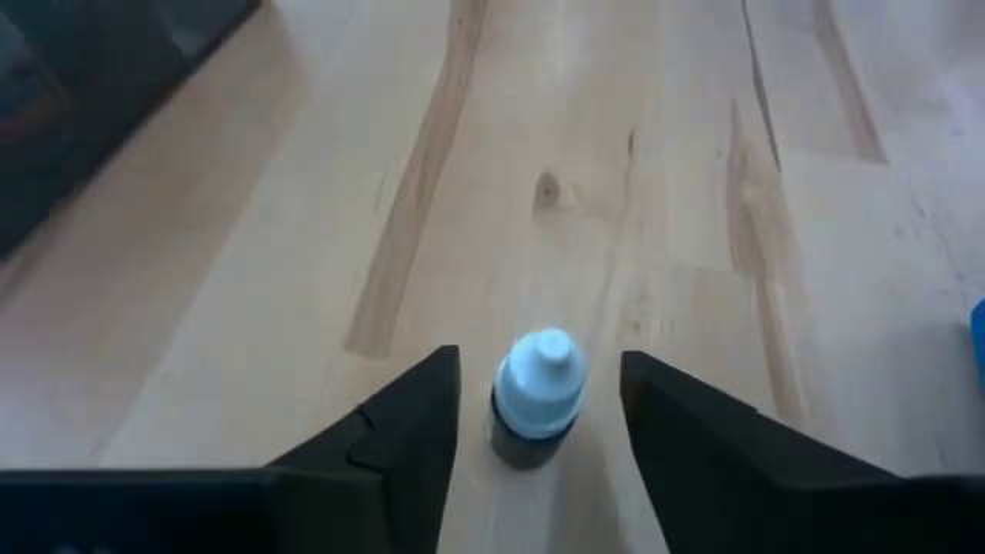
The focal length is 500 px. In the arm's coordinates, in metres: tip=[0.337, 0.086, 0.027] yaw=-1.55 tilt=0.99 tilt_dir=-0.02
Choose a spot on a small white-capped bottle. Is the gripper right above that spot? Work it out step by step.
Small white-capped bottle: pixel (536, 396)
Where the gripper would land: (543, 369)
Error right in the picture ≈ -0.002 m
Error up in the picture ≈ -0.009 m
Picture right, in the arm's axes = (cos(yaw), sin(yaw)) = (cos(-1.55), sin(-1.55)) = (0.021, -1.000)
Picture up, in the arm's axes = (-sin(yaw), cos(yaw)) = (1.000, 0.021)
Move = error right * picture right + error up * picture up = -0.002 * (0.021, -1.000) + (-0.009) * (1.000, 0.021) = (-0.009, 0.002) m
New position = tip + move = (0.337, 0.086) + (-0.009, 0.002) = (0.328, 0.088) m
Distance to move = sqrt((-0.009)^2 + 0.002^2) = 0.009 m
Lined up (within 0.02 m)? 0.009 < 0.02, so yes
